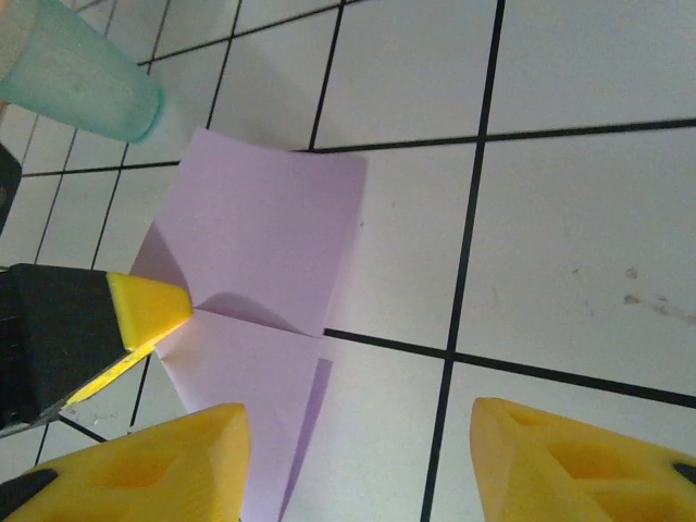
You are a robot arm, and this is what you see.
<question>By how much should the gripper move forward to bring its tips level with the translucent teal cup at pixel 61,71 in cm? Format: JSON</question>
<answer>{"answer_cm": 23.1}</answer>
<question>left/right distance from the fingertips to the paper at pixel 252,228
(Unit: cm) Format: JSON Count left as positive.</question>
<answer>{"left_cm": 5.6}</answer>
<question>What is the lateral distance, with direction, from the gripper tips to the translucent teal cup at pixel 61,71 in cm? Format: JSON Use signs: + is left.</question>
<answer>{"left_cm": 18.6}</answer>
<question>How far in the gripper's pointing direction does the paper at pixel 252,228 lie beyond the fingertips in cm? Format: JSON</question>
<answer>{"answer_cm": 15.6}</answer>
